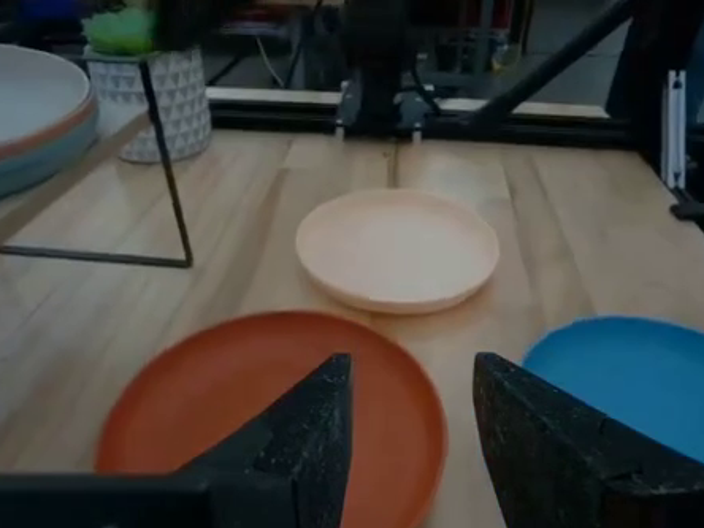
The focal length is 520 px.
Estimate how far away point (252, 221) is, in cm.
53.1
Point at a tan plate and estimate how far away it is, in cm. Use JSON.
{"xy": [398, 251], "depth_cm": 49.4}
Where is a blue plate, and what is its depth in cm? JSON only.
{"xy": [695, 394], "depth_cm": 34.8}
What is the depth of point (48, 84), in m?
0.33
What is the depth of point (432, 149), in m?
0.69
